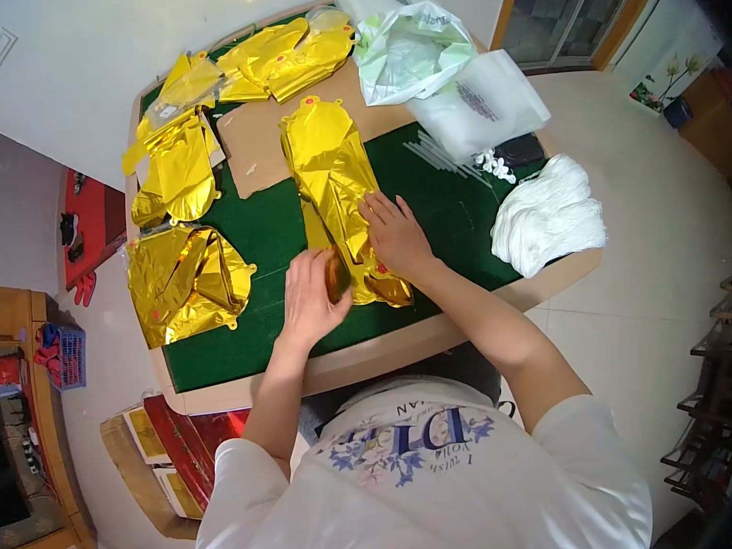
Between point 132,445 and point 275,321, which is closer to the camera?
point 275,321

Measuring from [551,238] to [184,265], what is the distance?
0.65m

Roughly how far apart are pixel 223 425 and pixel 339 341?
1.744 feet

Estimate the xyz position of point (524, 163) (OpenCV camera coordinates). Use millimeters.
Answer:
(305, -207, 471)

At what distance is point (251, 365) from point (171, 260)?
0.25m

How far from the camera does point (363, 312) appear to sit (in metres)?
0.47

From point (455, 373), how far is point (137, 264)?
7.536 feet

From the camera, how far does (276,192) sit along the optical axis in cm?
49.6

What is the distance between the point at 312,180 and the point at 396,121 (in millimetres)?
194

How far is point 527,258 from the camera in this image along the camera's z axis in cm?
40.0

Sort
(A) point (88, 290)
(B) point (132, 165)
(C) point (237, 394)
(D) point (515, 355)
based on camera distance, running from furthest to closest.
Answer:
(A) point (88, 290)
(B) point (132, 165)
(C) point (237, 394)
(D) point (515, 355)

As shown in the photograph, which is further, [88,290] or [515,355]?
[88,290]

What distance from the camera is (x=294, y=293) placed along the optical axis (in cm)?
40.2

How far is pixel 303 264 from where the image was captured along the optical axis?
0.40m

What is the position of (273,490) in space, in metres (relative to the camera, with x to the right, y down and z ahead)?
(-0.082, 0.208, 0.216)

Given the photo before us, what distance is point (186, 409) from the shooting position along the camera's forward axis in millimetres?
459

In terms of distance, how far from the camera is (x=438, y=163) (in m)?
0.48

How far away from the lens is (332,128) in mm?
497

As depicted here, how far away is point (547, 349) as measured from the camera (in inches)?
10.67

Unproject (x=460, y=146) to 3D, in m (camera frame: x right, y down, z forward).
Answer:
(0.174, -0.228, 0.478)

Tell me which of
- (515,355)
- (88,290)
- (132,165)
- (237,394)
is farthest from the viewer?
(88,290)

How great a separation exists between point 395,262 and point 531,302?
25.7 cm
